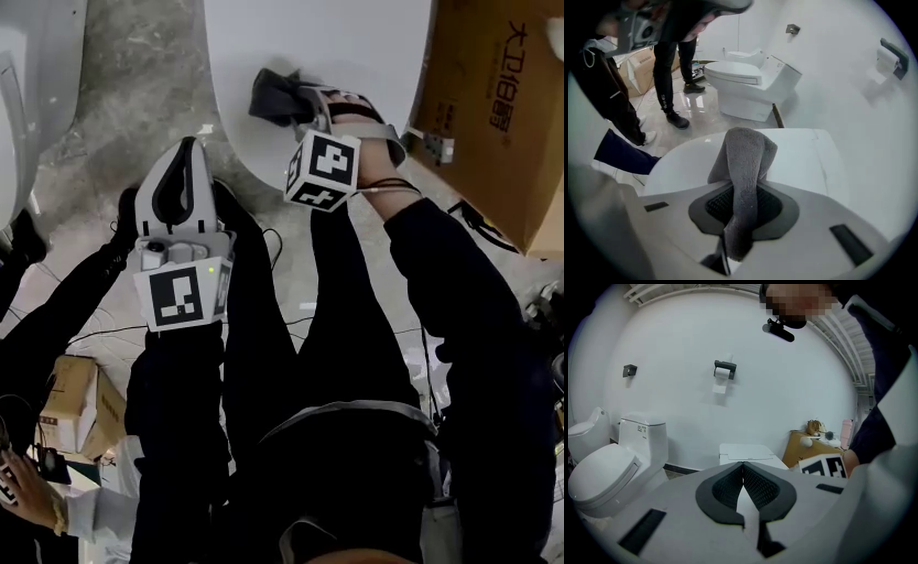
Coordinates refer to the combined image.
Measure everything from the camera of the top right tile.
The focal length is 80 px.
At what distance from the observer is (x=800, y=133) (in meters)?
0.252

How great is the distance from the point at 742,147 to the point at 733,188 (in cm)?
4.9

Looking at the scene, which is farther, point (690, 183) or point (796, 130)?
point (796, 130)

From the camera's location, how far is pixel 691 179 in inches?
5.24

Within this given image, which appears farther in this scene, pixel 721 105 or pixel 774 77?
pixel 721 105

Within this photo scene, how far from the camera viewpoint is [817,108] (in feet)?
1.543

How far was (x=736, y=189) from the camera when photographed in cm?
8.3

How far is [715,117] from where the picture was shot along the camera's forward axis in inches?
31.44

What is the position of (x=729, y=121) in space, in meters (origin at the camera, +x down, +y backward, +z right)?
(-0.188, -0.816, -0.150)

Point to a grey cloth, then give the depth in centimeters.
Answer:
(746, 155), 9.8 centimeters

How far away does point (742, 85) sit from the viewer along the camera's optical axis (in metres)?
0.527

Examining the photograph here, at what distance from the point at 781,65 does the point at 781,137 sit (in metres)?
0.546

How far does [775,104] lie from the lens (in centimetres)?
101.9

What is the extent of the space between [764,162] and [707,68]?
0.685 metres

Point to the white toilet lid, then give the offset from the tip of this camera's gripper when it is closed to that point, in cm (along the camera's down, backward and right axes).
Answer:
(804,158), offset (0.3, -10.2, 18.0)

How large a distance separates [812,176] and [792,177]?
79 mm

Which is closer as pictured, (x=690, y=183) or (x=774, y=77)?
(x=690, y=183)

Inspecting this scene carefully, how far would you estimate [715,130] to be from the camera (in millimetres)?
732

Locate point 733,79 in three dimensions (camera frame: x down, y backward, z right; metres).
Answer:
(-0.404, -0.482, -0.078)
